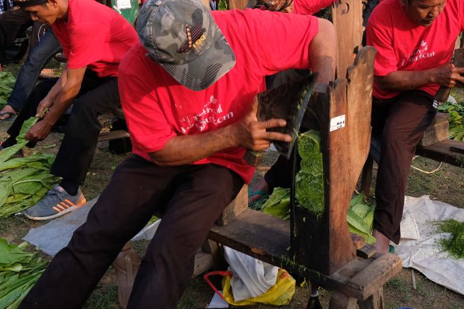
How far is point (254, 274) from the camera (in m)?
3.055
